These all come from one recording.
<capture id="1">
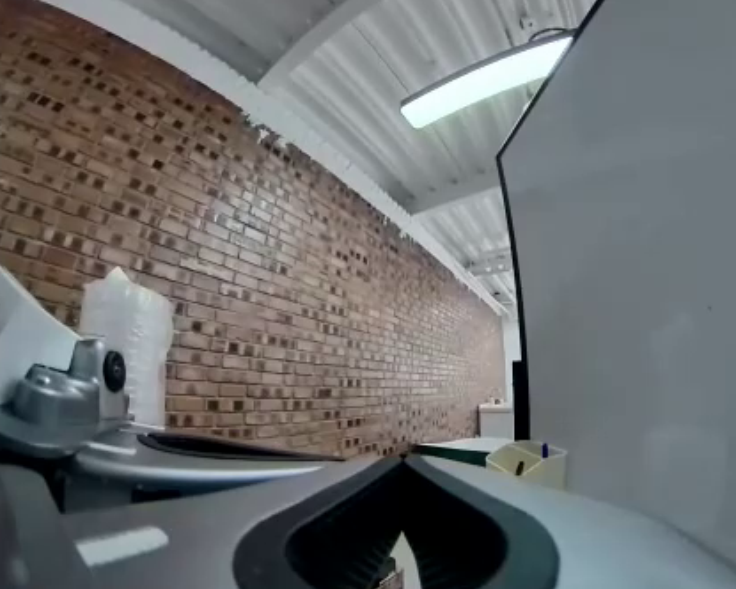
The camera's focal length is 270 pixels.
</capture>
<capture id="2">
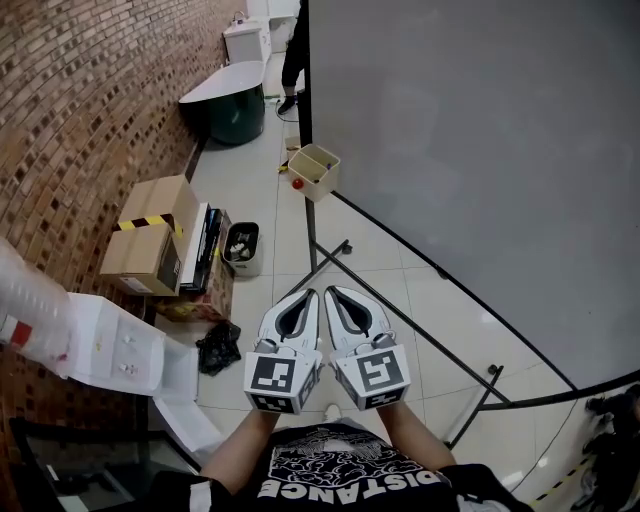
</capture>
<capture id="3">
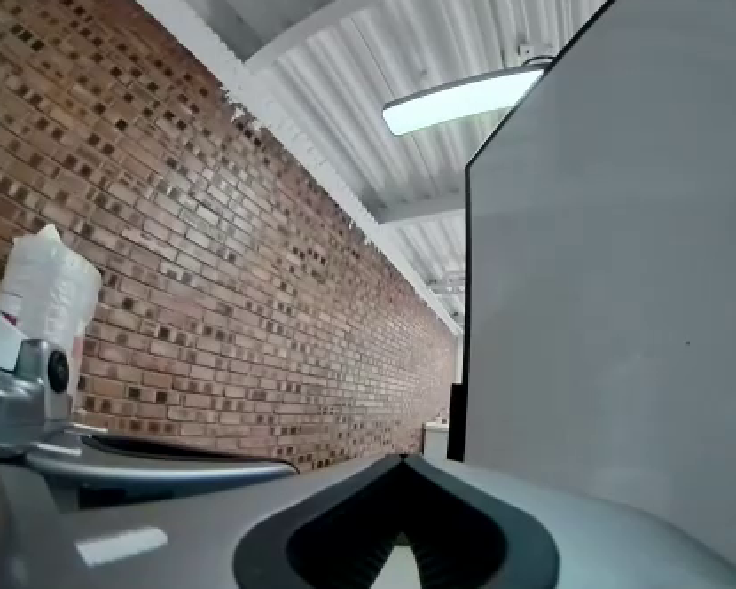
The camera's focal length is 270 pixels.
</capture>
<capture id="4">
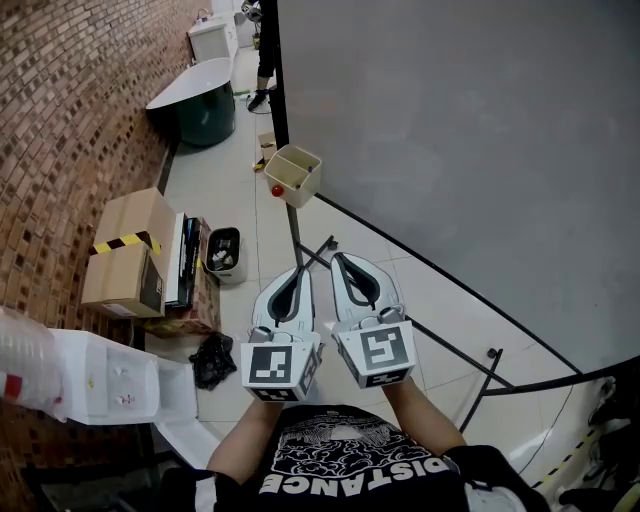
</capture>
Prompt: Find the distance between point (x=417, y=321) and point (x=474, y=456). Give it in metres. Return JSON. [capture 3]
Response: {"result_m": 2.87}

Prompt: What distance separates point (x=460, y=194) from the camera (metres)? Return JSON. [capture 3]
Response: {"result_m": 2.32}

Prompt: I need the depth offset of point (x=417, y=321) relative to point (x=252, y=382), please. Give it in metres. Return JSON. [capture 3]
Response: {"result_m": 1.94}

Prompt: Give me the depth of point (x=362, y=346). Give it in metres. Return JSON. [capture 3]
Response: {"result_m": 2.15}

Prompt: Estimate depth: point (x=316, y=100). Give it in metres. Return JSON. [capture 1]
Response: {"result_m": 1.77}

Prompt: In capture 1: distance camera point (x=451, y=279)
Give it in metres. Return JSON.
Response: {"result_m": 3.06}

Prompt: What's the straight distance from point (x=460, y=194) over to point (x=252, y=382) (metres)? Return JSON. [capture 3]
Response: {"result_m": 2.23}

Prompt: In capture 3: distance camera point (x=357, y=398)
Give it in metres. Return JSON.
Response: {"result_m": 2.00}

